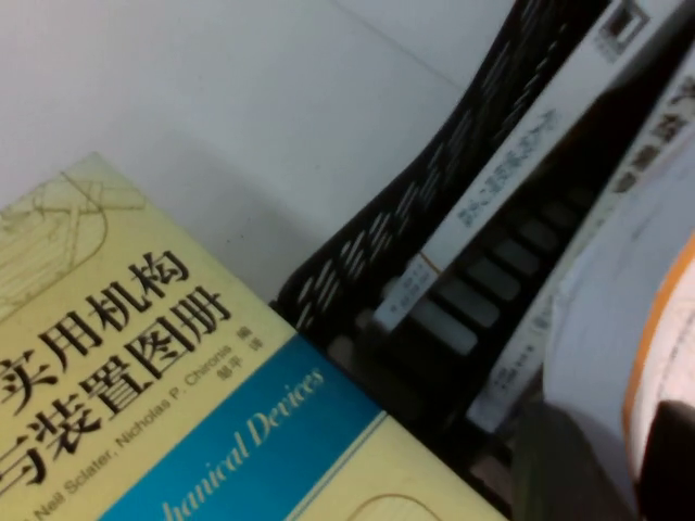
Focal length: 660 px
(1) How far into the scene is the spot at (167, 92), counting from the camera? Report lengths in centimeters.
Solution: The spot at (167, 92) sits about 43.6 cm away.
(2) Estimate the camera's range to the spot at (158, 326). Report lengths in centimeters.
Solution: 23.2 cm.
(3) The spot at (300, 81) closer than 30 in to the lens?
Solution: Yes
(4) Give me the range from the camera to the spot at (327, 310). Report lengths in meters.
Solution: Looks like 0.332 m.
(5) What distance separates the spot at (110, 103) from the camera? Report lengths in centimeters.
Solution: Approximately 42.4 cm.
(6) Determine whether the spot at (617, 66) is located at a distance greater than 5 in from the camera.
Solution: Yes
